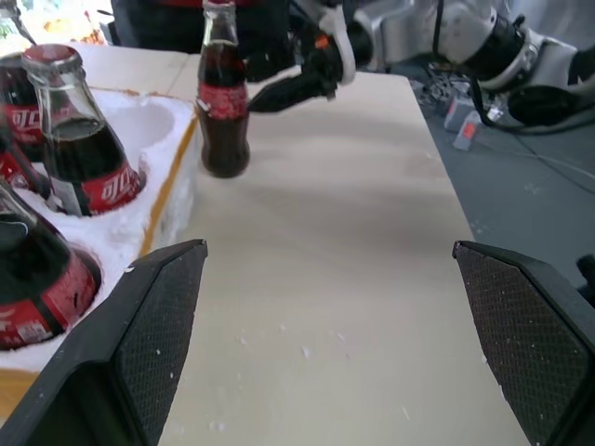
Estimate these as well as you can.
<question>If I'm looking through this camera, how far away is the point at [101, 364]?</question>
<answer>2.2 inches.</answer>
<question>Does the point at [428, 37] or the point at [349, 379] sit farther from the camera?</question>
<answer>The point at [428, 37].</answer>
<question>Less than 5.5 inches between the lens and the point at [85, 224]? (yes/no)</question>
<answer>No.</answer>
